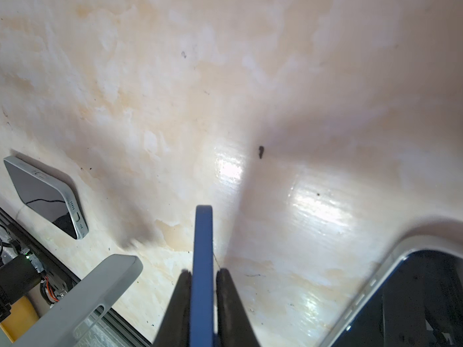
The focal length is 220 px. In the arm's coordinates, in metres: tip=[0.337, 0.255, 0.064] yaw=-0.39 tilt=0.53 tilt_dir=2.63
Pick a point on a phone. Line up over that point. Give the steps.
Phone: at (45, 193)
Where the gripper would land: (250, 214)
Offset right in the picture ≈ -0.246 m
Offset up in the picture ≈ -0.056 m, after correcting for the viewing angle (in raw pixels, the point is above the landing spot)
Picture right, in the arm's axes = (cos(yaw), sin(yaw)) = (cos(-0.39), sin(-0.39)) = (0.925, -0.380)
Picture up, in the arm's axes = (-sin(yaw), cos(yaw)) = (0.380, 0.925)
Move = offset right × picture right + offset up × picture up = -0.246 × (0.925, -0.380) + (-0.056) × (0.380, 0.925) = (-0.249, 0.042) m
Target = tip + move = (0.337, 0.255) + (-0.249, 0.042) = (0.088, 0.297) m
Distance to move = √((-0.249)² + 0.042²) = 0.253 m
Lined up to begin with (within 0.02 m)? 0.253 ≥ 0.02, so no
